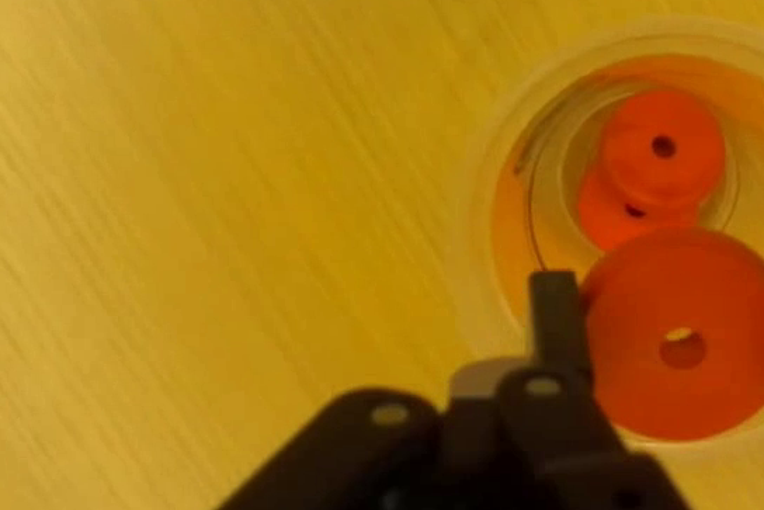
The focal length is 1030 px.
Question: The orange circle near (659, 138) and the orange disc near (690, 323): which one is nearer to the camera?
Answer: the orange disc

